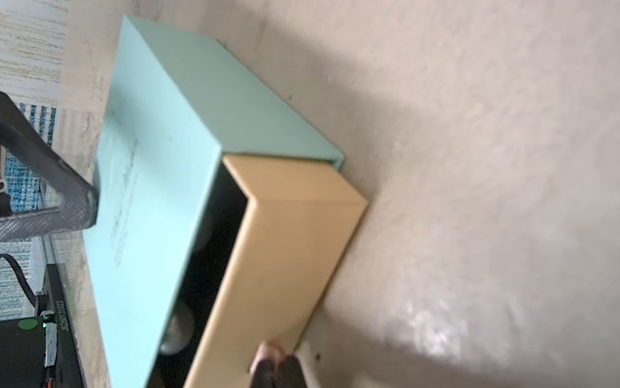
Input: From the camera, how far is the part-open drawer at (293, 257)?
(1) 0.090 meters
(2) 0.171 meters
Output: (1) 0.090 meters
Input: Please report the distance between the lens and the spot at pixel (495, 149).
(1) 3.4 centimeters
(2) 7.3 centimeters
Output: (2) 7.3 centimeters
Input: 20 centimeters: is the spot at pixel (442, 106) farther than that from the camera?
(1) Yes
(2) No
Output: (2) No
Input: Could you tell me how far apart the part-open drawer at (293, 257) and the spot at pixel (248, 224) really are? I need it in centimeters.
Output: 1.6 centimeters
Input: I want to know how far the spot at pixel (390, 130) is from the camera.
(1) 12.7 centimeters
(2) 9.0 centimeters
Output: (2) 9.0 centimeters
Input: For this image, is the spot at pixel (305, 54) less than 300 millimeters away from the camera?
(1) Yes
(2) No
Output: (1) Yes
